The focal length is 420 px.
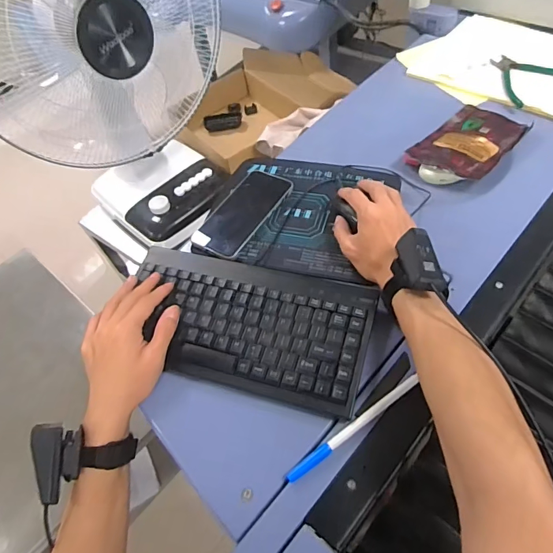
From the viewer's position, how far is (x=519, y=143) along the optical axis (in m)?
0.611

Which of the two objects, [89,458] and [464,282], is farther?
[464,282]

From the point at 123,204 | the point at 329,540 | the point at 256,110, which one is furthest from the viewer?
the point at 256,110

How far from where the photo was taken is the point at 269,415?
0.422 metres

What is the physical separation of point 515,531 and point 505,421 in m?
0.067

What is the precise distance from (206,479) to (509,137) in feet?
1.997

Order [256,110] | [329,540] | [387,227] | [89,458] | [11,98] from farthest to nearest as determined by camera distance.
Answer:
[256,110] > [11,98] > [387,227] > [89,458] > [329,540]

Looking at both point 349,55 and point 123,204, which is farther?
point 349,55

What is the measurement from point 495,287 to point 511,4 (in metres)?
0.614

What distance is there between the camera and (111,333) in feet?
1.446

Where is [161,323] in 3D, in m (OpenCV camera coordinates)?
(-0.125, 0.051, 0.457)

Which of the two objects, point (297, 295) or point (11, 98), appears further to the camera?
point (11, 98)

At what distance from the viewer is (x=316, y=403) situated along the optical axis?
0.416 m

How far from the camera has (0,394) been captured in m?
0.758

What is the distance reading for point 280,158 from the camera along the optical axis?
666 millimetres

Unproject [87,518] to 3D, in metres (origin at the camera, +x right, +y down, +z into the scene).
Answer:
(-0.184, 0.235, 0.409)

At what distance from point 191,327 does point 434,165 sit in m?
0.418

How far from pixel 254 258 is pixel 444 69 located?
51.4 centimetres

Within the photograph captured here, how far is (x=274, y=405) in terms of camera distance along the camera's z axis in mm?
424

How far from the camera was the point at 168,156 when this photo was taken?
102.7 cm

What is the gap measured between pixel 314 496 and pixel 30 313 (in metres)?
0.801

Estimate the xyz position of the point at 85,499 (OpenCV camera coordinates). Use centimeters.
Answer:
(-18.7, 21.8, 41.1)

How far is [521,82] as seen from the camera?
68.1 cm
